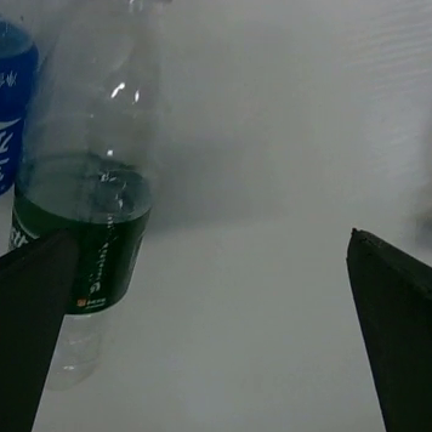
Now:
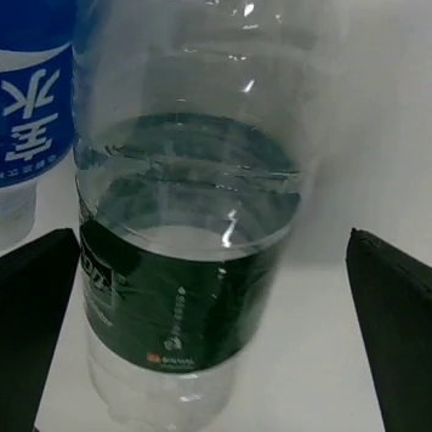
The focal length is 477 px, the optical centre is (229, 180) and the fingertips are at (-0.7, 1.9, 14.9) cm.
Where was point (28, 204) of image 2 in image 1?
out of view
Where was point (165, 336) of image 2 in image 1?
[91, 283]
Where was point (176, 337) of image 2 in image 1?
[98, 282]
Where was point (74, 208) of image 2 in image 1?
[8, 221]
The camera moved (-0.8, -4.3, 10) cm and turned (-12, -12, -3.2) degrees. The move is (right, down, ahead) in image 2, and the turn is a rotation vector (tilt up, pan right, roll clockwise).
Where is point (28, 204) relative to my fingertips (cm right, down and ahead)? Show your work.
Match in image 1: out of view, so can't triangulate
Estimated depth ~ 16.1 cm
Right of the camera = (x - centre x) * depth / focal length = (28 - 229) * 16.1 / 477 = -6.8 cm
Down from the camera = (y - centre y) * depth / focal length = (204 - 180) * 16.1 / 477 = 0.8 cm
From the fingertips = (right, down, depth) - fingertips = (-6.8, 0.8, 16.1) - (-0.7, 1.9, 14.9) = (-6.1, -1.1, 1.2) cm
Would closing now pinch that exact spot? no
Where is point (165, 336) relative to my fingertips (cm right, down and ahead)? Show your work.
Match in image 1: (91, 283)
Lens distortion: small
Without the rotation = (91, 283) rotated by (12, 12, 3.2) degrees = (194, 175)
Shift in y = 175 - 336 = -161 px
Pixels from centre = 175 - 180 = -5 px
Depth = (focal length * move down - pixels from centre * move ahead) / shift = (477 * (-4.3) - (-5) * 10) / (-161) = (-2051.1 - (-50)) / (-161) = -2001.1 / (-161) = 12.4 cm
Right of the camera = (x - centre x) * depth / focal length = (165 - 229) * 12.4 / 477 = -1.7 cm
Down from the camera = (y - centre y) * depth / focal length = (336 - 180) * 12.4 / 477 = 4.1 cm
From the fingertips = (right, down, depth) - fingertips = (-1.7, 4.1, 12.4) - (-0.7, 1.9, 14.9) = (-1.0, 2.2, -2.5) cm
Would closing now pinch that exact spot? maybe
